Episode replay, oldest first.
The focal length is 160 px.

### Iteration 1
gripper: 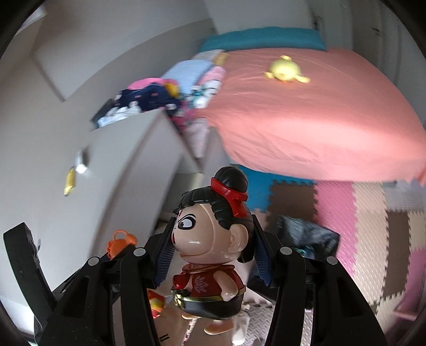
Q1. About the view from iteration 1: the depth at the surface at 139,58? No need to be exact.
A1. around 0.79 metres

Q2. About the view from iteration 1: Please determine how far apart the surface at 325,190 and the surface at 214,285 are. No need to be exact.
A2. around 1.03 metres


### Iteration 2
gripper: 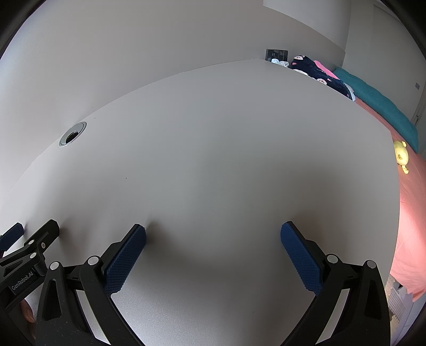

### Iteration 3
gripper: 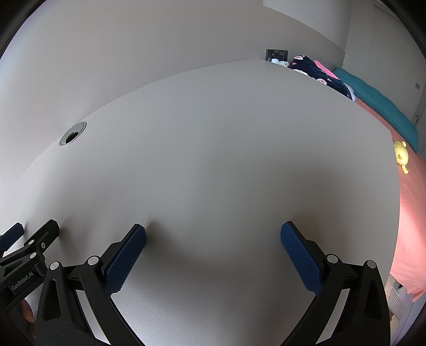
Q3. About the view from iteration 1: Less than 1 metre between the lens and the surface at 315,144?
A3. yes

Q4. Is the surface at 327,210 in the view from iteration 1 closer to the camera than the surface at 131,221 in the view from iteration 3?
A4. no

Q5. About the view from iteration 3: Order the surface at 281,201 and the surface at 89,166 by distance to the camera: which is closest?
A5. the surface at 281,201

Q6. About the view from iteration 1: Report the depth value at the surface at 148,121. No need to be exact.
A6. around 0.40 metres

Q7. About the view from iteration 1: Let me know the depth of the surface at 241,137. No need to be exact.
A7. around 0.80 metres

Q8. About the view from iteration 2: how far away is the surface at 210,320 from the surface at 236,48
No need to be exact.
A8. around 0.55 metres

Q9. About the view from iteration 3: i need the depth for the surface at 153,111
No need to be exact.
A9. around 0.20 metres

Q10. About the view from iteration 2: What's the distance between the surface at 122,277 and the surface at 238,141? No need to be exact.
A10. around 0.15 metres

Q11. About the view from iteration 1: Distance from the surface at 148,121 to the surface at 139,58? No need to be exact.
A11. around 0.81 metres

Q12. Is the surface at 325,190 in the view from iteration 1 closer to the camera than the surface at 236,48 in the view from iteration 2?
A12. no

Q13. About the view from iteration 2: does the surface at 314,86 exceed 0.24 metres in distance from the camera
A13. yes

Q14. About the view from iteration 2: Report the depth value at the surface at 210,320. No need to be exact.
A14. around 0.07 metres

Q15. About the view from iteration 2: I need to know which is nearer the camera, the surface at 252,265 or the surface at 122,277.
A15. the surface at 122,277

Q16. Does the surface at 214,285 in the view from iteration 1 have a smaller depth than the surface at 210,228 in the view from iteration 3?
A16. yes

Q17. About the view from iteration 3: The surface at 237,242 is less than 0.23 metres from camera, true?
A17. yes

